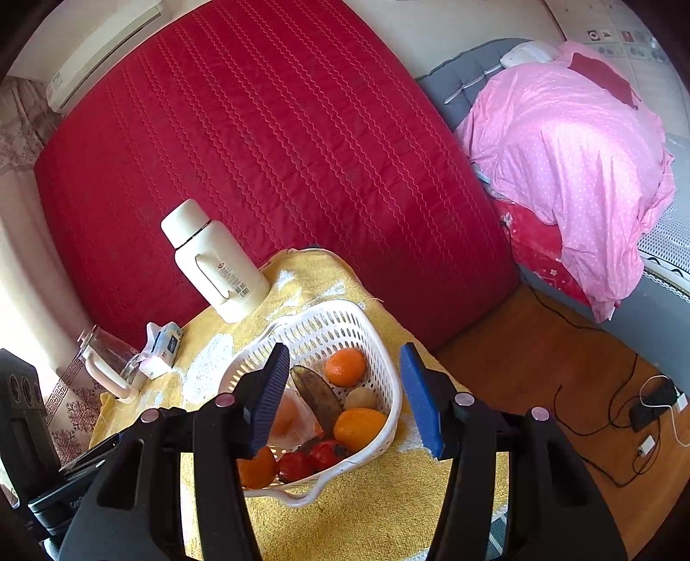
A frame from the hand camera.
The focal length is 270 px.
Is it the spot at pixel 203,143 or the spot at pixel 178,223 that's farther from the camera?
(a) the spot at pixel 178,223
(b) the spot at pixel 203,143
(b) the spot at pixel 203,143
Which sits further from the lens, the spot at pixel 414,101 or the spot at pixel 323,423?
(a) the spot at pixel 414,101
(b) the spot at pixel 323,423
(a) the spot at pixel 414,101
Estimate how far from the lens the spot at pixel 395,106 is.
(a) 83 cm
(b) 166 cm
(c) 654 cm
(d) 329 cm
(a) 83 cm
